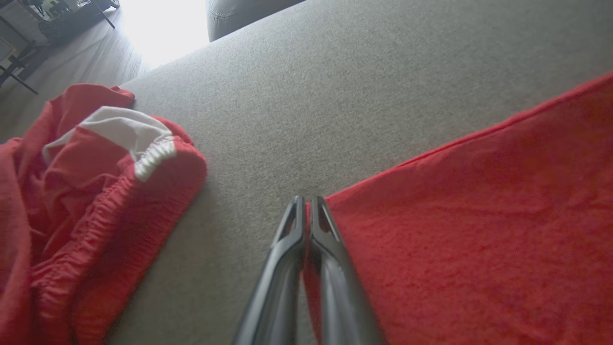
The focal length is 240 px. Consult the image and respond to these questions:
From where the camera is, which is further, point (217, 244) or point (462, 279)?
point (217, 244)

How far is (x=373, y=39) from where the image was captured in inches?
6.13

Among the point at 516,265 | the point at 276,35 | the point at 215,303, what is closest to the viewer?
the point at 516,265

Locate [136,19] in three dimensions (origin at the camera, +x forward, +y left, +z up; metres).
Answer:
(1.587, 1.173, 1.028)

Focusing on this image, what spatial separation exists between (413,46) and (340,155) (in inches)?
3.47

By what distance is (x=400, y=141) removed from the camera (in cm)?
11.0

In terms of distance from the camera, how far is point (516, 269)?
0.233 feet

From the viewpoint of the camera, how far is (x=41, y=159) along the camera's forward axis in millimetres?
133

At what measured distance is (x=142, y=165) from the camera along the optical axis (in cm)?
10.7

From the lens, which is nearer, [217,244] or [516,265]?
[516,265]

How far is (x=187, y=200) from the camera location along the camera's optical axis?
119mm

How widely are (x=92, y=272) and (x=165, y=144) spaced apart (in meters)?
0.064

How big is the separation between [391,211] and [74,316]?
5.35 inches

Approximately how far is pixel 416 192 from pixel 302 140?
0.201 feet

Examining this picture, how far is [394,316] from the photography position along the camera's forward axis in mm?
74

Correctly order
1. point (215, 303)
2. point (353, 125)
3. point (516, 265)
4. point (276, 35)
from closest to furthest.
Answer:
point (516, 265), point (215, 303), point (353, 125), point (276, 35)

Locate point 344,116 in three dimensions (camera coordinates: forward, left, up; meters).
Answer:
(0.127, -0.021, 0.026)

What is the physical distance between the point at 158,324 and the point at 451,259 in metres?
0.118

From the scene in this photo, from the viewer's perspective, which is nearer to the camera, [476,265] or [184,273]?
[476,265]

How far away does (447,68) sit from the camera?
0.409ft

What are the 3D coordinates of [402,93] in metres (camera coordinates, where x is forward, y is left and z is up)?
(0.124, -0.052, 0.039)

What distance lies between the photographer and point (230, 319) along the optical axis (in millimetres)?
90

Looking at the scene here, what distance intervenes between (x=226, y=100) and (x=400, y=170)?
12.5cm
